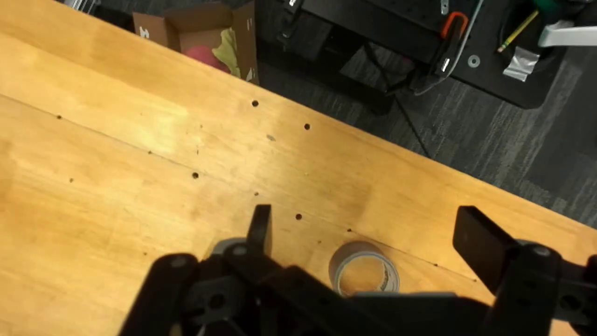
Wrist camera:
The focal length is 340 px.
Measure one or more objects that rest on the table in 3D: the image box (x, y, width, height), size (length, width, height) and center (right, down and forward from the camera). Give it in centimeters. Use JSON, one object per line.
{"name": "roll of tape", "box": [328, 241, 72, 55], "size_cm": [9.7, 6.9, 4.3], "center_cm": [9.2, 13.9, 48.8]}

